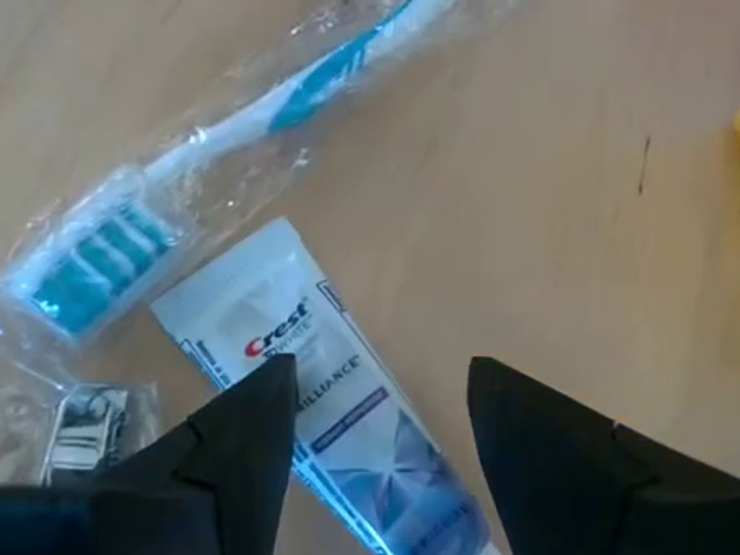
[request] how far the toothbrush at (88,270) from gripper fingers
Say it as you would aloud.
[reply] Six centimetres
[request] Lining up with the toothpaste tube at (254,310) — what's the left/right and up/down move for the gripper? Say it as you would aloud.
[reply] Left: three centimetres / up: one centimetre
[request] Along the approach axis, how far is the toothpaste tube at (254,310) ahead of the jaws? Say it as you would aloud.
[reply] One centimetre
